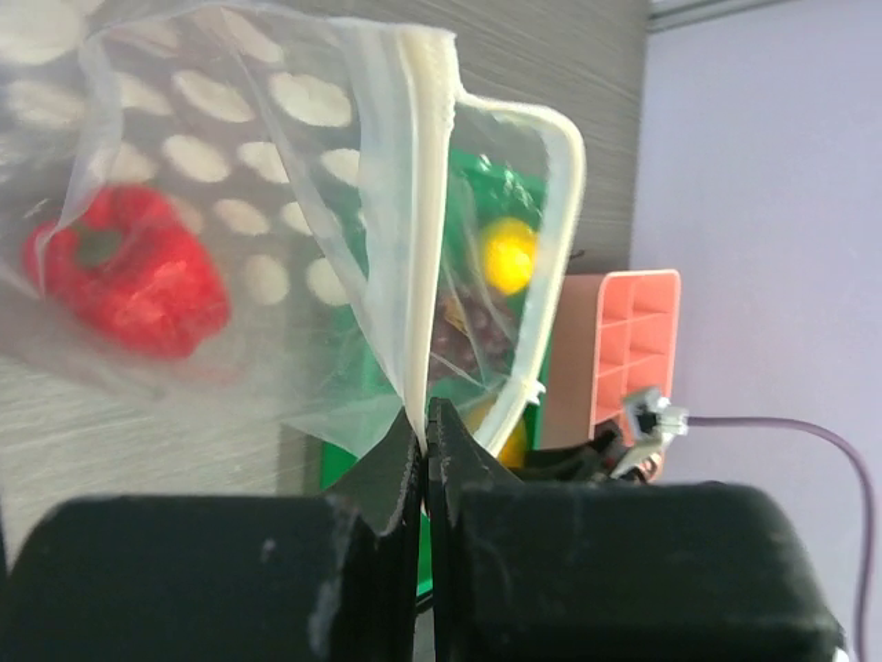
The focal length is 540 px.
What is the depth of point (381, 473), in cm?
8.9
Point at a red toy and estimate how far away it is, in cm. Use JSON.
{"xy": [124, 268], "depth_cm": 29.4}
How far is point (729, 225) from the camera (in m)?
0.76
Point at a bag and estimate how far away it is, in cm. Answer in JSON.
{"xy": [250, 254], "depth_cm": 34.0}
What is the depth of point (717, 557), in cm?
3.2
